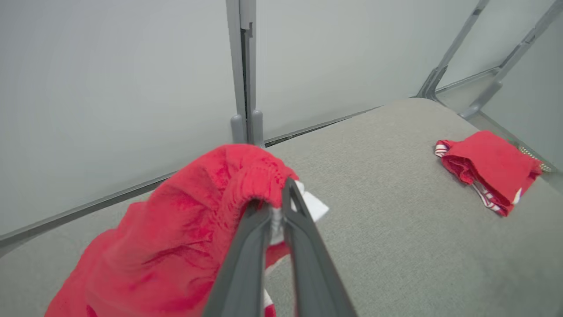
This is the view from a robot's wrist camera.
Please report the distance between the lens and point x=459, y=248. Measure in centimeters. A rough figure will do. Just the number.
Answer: 34
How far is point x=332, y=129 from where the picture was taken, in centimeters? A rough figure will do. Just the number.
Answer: 53
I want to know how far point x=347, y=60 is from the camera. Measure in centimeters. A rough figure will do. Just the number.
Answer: 75
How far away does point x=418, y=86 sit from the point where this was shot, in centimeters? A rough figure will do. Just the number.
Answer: 111
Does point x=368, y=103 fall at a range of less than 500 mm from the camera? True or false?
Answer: false
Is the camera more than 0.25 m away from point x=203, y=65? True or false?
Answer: true
